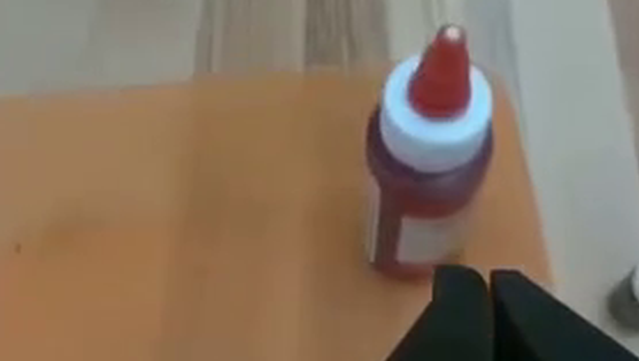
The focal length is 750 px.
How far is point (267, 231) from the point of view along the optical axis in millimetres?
274

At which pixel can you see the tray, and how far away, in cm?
(139, 279), 26.8 cm

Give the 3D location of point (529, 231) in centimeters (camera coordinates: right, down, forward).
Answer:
(7.8, 1.9, 27.0)

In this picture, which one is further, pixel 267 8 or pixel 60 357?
pixel 267 8

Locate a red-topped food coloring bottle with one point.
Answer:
(430,164)

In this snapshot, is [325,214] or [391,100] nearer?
[391,100]

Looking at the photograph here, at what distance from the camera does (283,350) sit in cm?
25.5

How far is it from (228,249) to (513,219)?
104 millimetres

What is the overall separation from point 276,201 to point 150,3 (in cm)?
10.7

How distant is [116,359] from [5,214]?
6.9cm

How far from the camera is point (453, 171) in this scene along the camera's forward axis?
18.5 centimetres

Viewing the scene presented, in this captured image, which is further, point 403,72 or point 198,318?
point 198,318

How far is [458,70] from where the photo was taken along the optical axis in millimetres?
171

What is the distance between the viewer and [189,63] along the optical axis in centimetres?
30.7

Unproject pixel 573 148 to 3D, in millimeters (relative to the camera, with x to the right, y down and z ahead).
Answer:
(100, -13, 284)

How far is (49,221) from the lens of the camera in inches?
10.99

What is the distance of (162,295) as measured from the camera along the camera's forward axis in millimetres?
265

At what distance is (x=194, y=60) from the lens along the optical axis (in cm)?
30.7

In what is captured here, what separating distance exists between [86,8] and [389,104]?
18.7cm
